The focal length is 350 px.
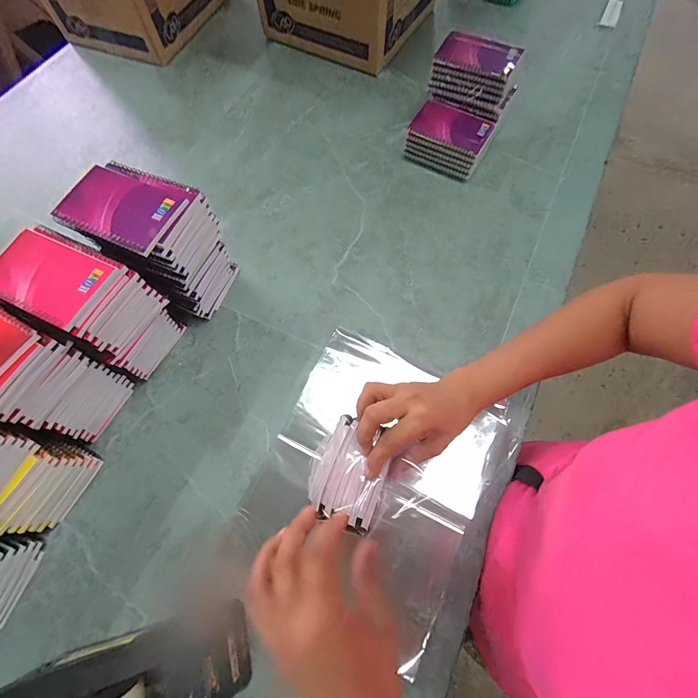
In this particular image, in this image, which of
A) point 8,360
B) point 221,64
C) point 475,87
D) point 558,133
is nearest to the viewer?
point 8,360

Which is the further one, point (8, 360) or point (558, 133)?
point (558, 133)

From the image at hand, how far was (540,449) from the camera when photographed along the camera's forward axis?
47.9cm

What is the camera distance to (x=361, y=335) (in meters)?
0.505

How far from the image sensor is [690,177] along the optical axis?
2009mm

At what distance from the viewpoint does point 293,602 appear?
0.202m

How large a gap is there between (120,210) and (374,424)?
36.3 cm

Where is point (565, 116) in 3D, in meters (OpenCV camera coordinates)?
(0.431, -0.463, 0.692)

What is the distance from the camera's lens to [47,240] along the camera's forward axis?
38.9 centimetres

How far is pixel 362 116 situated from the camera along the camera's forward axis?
0.683 metres

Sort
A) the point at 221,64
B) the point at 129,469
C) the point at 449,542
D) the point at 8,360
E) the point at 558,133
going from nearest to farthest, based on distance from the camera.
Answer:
the point at 8,360 → the point at 449,542 → the point at 129,469 → the point at 558,133 → the point at 221,64

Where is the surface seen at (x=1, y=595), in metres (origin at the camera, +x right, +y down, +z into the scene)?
(-0.383, 0.272, 0.383)

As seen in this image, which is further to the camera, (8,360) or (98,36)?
(98,36)

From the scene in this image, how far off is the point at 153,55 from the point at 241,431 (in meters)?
0.882

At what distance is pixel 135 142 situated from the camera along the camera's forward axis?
2.293 ft

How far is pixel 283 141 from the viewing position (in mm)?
666

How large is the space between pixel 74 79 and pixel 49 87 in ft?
0.194

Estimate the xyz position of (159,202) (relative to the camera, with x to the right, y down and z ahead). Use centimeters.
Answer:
(-21.0, -16.3, 38.6)

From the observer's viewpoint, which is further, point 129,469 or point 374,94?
point 374,94

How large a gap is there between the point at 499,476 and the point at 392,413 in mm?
219

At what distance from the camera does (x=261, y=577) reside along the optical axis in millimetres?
227

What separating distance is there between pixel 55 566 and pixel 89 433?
15.5 cm

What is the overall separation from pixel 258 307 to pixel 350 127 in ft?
1.352
